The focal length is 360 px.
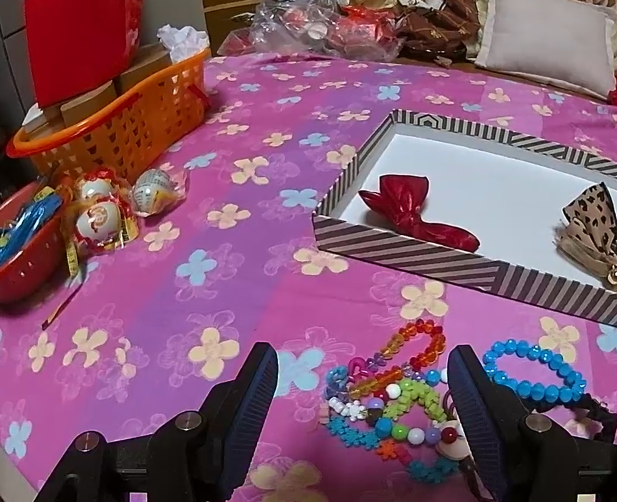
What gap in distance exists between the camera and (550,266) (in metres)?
0.26

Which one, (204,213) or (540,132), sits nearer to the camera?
(204,213)

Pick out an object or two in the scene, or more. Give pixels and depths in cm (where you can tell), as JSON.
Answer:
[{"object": "red bowl", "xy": [9, 268]}, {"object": "pink flowered bedspread", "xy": [225, 257], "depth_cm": 31.7}, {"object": "orange basket", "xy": [130, 128], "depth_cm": 41.2}, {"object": "blue bead bracelet", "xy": [533, 373]}]

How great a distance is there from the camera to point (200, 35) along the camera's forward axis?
49.1 centimetres

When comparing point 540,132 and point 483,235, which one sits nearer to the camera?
point 483,235

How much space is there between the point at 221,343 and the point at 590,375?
26.8cm

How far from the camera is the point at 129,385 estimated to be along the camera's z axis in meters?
0.23

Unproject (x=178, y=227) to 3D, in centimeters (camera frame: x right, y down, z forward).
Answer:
(-13.5, -2.5, 35.9)

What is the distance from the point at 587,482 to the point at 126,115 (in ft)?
1.65

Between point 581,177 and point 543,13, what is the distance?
739 mm

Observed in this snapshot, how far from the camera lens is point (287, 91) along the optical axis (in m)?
0.61

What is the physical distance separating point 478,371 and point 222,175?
1.203 ft

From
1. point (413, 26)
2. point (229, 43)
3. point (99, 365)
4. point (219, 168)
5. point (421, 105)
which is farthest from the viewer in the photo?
point (229, 43)

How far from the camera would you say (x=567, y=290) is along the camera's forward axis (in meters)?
0.21

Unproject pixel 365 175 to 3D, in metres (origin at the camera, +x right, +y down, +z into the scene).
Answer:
(0.058, -0.079, 0.368)

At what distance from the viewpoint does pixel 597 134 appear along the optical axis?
42.5 cm

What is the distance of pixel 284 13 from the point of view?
83.0cm

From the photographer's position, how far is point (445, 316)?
0.24 m
